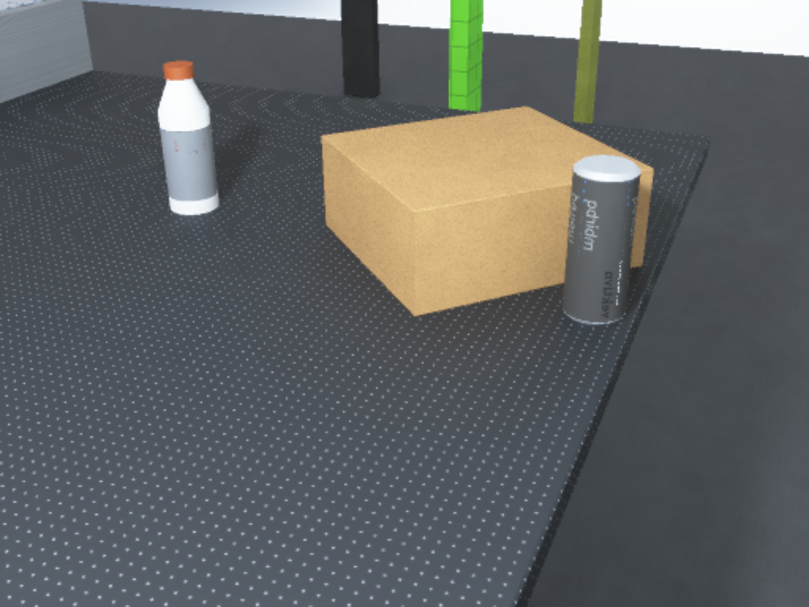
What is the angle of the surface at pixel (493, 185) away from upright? 90 deg
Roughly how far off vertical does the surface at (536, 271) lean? 0 deg
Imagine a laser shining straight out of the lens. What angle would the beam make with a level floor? 28 deg
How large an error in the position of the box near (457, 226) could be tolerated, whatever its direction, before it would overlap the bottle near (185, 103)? 13.4cm
